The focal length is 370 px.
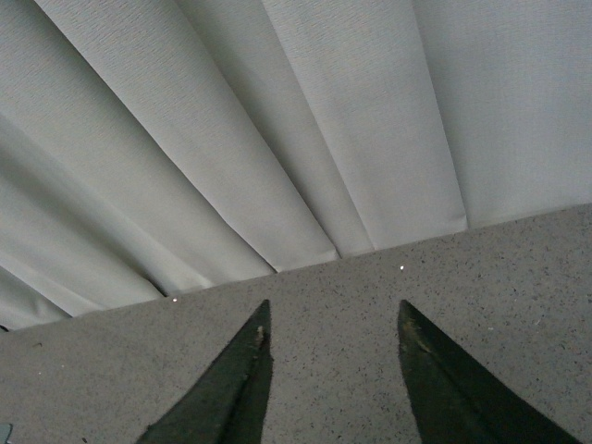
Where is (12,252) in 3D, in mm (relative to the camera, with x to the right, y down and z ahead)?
(-354, 33, 454)

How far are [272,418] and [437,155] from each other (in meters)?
0.276

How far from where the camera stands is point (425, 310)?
1.105 feet

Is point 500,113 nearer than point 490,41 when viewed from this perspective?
No

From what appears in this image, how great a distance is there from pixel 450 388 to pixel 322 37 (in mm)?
213

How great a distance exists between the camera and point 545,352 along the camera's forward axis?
276mm

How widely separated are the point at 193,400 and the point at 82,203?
1.376ft

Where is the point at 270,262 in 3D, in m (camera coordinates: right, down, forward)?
(-0.030, 0.041, 0.426)

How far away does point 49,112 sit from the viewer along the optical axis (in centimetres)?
28.5

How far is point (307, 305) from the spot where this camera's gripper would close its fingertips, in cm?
30.4

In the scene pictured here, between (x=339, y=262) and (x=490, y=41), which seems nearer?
(x=490, y=41)

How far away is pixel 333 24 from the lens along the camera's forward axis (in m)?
0.219

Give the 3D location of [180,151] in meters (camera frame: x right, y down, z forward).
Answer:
(-0.090, -0.059, 0.287)

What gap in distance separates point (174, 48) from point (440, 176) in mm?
233

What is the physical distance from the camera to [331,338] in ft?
1.185

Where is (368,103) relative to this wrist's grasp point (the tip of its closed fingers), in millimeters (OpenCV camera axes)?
(43, -109, 158)

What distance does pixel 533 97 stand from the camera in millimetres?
274

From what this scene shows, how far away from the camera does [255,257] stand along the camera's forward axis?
0.426m

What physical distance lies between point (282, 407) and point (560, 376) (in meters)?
0.225

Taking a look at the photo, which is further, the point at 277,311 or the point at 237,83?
the point at 277,311

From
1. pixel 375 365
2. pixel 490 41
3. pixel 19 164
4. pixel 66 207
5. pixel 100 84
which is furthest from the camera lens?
pixel 66 207

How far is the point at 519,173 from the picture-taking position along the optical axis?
1.085 ft

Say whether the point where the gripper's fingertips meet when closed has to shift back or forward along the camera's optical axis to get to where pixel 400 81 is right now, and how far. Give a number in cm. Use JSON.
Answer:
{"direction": "forward", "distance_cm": 15.0}

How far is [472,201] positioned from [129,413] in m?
0.436

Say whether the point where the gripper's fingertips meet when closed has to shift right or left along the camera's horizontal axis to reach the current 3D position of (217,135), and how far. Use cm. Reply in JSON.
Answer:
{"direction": "left", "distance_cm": 6.8}

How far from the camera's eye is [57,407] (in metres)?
0.470

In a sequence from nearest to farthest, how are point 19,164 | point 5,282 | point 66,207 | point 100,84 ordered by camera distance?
point 100,84 → point 19,164 → point 66,207 → point 5,282
